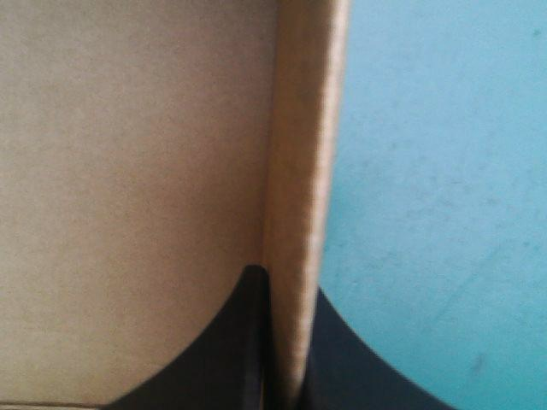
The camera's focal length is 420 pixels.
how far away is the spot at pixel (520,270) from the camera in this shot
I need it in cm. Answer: Approximately 18.8 cm.
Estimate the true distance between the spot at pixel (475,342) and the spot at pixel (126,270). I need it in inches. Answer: Approximately 6.1 in.
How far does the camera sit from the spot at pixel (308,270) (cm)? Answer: Approximately 8.1 cm.
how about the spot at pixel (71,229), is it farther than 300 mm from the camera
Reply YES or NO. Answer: NO.
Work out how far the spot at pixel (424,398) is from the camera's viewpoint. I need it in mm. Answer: Approximately 62 mm.
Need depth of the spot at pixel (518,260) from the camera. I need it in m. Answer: Approximately 0.187 m.
